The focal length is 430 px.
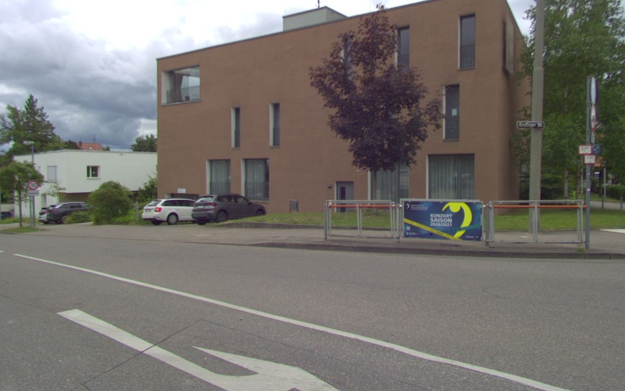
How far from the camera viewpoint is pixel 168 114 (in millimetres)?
30558

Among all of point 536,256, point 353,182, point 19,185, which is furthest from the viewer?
point 19,185

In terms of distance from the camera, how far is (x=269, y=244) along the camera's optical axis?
12.3 meters

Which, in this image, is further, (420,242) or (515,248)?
(420,242)

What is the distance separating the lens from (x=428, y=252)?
9.93 meters

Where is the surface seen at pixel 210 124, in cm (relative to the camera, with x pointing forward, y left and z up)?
(2845, 676, 456)

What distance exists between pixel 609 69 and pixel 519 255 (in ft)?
45.2

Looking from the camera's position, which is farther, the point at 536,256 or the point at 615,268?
the point at 536,256

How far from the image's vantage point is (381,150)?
1589 centimetres

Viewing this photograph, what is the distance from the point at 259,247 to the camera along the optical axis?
41.1 ft

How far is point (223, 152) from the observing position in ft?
91.4

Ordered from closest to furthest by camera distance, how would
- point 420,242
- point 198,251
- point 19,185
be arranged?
point 420,242, point 198,251, point 19,185

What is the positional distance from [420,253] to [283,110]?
670 inches

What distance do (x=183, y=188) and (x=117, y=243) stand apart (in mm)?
14630

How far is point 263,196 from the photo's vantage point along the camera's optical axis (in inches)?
1056

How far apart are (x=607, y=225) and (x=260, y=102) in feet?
61.6

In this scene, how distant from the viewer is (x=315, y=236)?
525 inches

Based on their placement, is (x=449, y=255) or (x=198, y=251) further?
(x=198, y=251)

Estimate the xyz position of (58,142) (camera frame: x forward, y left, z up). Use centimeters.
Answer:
(7385, 4381, 893)

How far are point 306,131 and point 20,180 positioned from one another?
1936 cm

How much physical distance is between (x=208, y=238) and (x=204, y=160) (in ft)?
45.9

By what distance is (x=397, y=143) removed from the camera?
15532 mm

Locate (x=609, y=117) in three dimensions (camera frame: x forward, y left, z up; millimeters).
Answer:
(21610, -14888, 3833)
